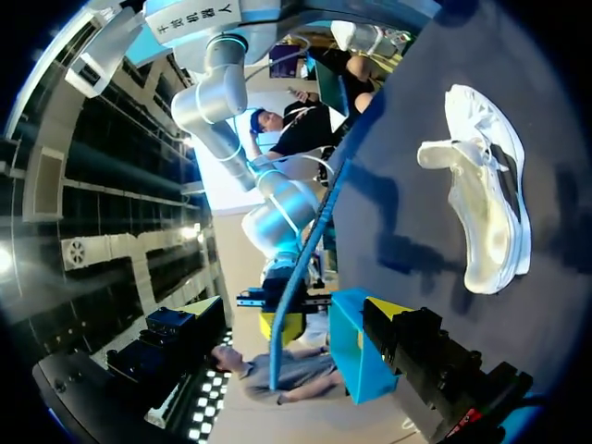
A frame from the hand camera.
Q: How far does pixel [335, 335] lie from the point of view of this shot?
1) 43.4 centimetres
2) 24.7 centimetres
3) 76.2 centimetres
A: 3)
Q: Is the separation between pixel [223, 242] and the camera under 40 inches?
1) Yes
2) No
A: 2)
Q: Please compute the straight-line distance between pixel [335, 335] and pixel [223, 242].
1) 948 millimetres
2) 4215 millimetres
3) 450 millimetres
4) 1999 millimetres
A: 4)
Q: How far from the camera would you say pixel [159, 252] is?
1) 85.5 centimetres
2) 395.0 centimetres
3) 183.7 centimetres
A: 2)
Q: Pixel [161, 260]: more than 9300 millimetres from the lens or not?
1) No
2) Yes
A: 1)
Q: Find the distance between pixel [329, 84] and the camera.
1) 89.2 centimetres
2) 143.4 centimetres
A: 1)
